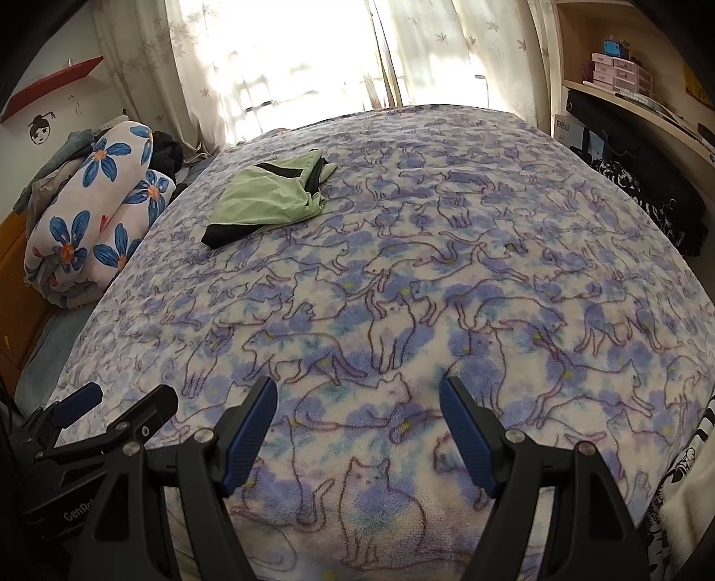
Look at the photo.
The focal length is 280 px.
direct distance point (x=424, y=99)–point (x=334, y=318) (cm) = 133.5
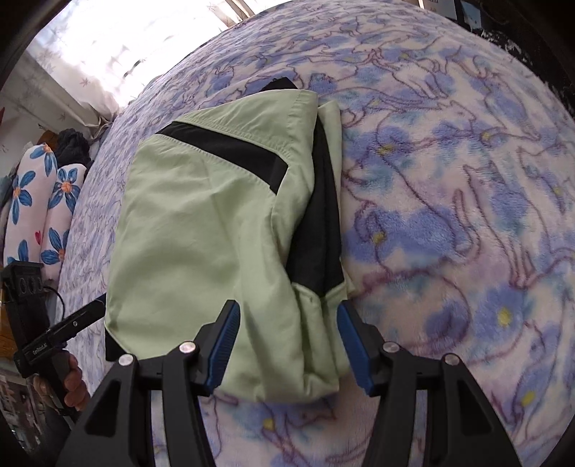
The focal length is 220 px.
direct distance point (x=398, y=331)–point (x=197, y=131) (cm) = 28.5
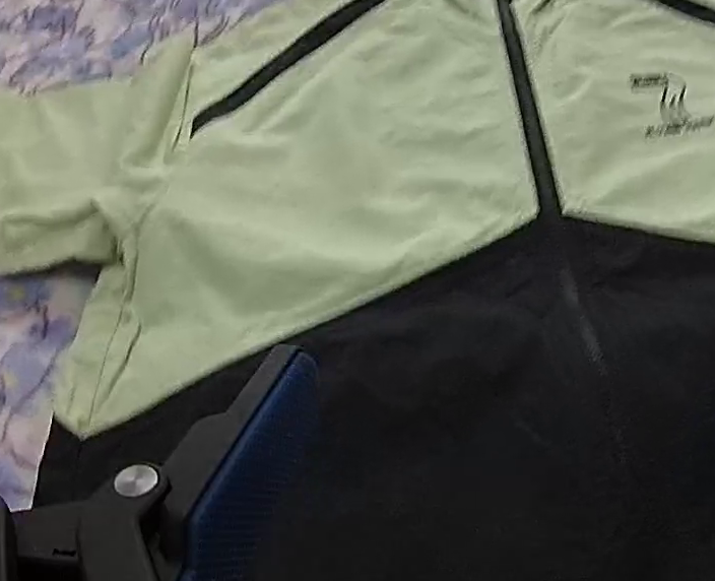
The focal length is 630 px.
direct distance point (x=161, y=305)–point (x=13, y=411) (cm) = 12.4
